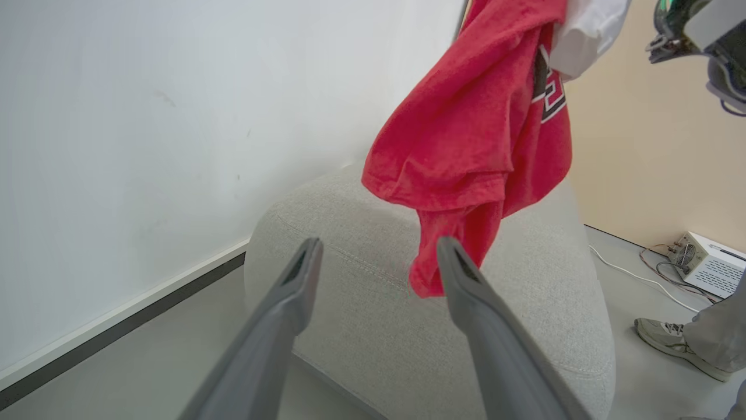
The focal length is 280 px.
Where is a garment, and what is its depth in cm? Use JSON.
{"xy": [586, 34], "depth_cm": 16.8}
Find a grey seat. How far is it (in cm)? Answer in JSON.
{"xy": [382, 342], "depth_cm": 37.0}
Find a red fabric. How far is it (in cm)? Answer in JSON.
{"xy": [470, 155], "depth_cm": 21.3}
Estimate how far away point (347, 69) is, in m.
0.813
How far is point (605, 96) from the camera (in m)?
1.193
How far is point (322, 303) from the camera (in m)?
0.399
